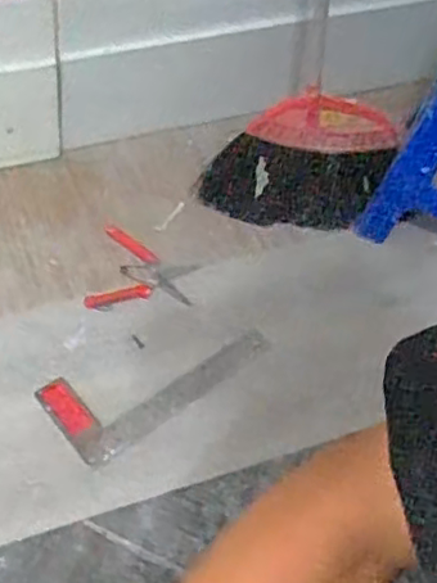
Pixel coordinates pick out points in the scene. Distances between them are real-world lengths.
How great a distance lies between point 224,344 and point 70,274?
0.820 ft

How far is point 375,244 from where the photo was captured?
1259 millimetres

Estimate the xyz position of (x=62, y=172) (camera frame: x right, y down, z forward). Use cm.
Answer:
(-26.1, -19.8, 123.1)

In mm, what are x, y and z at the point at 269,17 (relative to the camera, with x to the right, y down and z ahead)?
(82, -453, 1247)

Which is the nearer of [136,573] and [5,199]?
[136,573]

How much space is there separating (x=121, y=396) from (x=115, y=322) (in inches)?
4.45

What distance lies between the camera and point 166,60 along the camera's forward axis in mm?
1249

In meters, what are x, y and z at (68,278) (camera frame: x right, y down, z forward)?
(-0.221, -0.020, 1.093)

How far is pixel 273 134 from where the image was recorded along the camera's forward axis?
1.172 m

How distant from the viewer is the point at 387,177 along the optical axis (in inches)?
47.82

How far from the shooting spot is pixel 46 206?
45.62 inches

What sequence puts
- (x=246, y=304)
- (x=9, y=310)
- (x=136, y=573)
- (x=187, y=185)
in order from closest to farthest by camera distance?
(x=136, y=573), (x=9, y=310), (x=246, y=304), (x=187, y=185)

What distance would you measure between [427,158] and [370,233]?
0.532 feet

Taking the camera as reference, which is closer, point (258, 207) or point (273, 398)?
point (273, 398)

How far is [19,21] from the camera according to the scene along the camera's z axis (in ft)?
3.511

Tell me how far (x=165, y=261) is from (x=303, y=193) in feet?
0.863

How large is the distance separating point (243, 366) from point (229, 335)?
6.2 cm

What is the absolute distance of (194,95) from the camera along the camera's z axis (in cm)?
138.9

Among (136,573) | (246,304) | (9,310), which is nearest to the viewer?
(136,573)

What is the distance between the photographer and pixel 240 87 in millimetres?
1399

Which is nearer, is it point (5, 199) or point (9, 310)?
point (9, 310)

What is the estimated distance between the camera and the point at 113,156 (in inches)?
50.46

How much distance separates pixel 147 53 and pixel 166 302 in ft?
1.384
